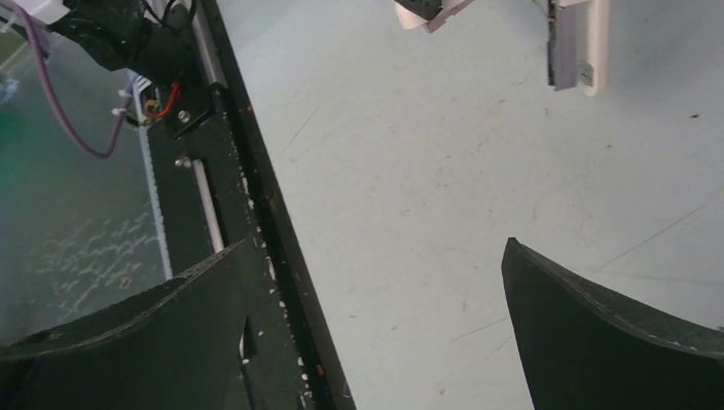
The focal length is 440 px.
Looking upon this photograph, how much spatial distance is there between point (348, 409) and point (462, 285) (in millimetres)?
138

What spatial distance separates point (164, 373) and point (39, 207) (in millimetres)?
695

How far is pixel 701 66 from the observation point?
0.30m

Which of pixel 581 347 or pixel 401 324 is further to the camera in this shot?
pixel 401 324

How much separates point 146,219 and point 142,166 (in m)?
0.07

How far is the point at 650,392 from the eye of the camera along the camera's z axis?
0.07 metres

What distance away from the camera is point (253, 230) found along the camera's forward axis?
44.7 centimetres

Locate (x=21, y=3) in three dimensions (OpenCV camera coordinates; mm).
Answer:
(-315, -187, 420)

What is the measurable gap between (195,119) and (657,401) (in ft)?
1.74

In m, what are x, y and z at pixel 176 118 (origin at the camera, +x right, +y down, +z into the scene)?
(-0.222, -0.104, 0.540)

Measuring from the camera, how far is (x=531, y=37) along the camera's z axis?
0.36 m

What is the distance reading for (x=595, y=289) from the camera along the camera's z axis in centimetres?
9.9

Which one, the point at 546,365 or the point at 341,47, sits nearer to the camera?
the point at 546,365

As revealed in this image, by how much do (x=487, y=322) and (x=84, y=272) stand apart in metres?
0.49

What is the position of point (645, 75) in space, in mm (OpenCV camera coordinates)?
(207, -95, 312)

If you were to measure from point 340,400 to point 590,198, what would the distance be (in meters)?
0.25

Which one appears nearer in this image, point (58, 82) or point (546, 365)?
point (546, 365)

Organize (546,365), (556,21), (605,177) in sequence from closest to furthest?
(546,365) < (556,21) < (605,177)

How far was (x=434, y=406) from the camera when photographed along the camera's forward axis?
1.063 ft

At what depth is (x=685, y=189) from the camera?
0.28 metres

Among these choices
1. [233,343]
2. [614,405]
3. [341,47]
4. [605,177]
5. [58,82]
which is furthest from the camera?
[58,82]

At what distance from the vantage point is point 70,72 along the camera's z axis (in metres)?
0.71

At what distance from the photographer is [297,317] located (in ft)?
1.33
